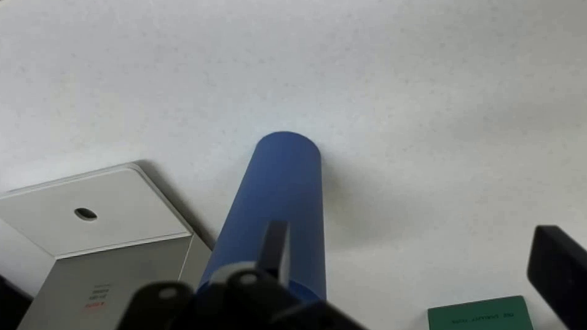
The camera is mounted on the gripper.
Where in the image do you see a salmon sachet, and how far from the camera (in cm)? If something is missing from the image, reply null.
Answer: null
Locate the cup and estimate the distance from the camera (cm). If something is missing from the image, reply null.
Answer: <289, 193>, 31.8 centimetres
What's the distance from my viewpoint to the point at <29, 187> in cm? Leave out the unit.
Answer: 44.7
